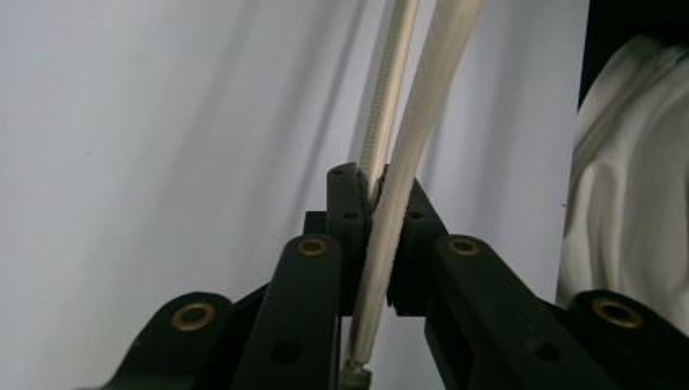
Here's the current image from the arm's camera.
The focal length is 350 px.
(1) camera to pixel (561, 221) distance pls
Tell me briefly.
Solution: Around 17.1 cm.
(2) Who is nearer to the camera, pixel (265, 187) or pixel (480, 316)? Answer in a sentence.
Solution: I'd say pixel (480, 316).
(3) Estimate how far pixel (480, 316) lies from pixel (195, 108) in the physical scene. Tell me briefly.
Solution: approx 15.5 cm
(4) is pixel (112, 169) further away than 8 cm from cam
Solution: Yes
(5) Tell me if pixel (28, 259) is beyond 28 cm from the camera.
Solution: No
(6) Where along the depth axis is pixel (195, 108), counting from the camera? Answer in a sentence.
Solution: The camera is 16.6 cm from pixel (195, 108).
(7) What's the camera's distance to pixel (459, 109)? Tell me briefly.
Solution: About 18.0 cm.
